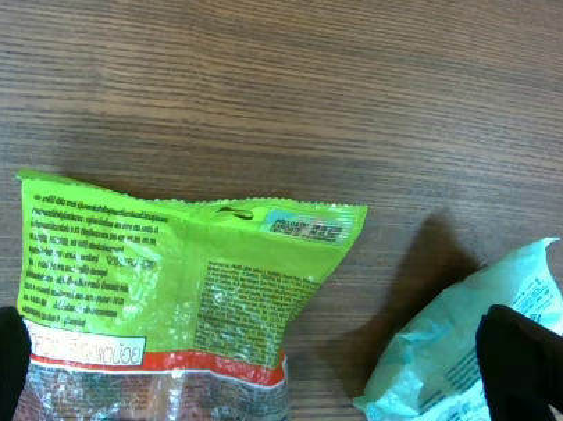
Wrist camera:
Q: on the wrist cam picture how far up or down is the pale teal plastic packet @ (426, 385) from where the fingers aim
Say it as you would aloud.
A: Eleven centimetres down
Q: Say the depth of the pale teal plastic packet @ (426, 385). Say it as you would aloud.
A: Twenty-one centimetres
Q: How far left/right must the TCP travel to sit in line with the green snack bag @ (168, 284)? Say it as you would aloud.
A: Three centimetres left
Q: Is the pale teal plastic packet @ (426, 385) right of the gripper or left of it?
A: Right
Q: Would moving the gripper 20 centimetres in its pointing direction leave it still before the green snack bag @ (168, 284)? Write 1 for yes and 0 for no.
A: 0
